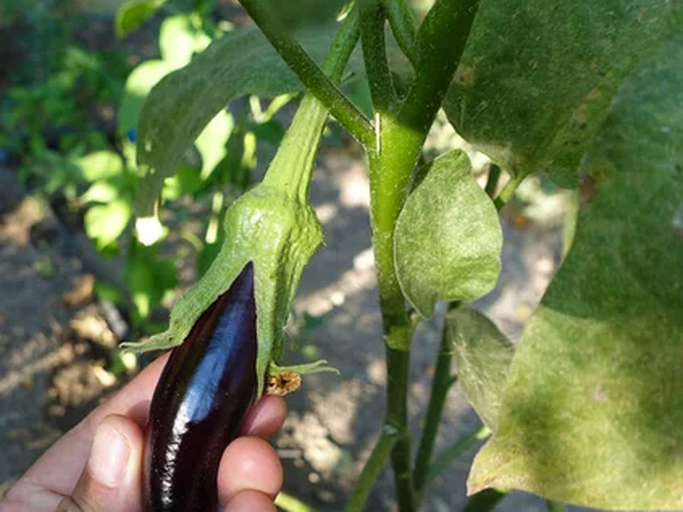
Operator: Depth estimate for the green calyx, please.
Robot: Roughly 31.5 cm.
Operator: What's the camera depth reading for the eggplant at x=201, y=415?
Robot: Roughly 34.2 cm.
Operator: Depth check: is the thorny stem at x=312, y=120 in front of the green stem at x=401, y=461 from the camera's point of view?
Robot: Yes.
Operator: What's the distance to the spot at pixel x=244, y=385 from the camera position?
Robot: Roughly 33.7 cm.
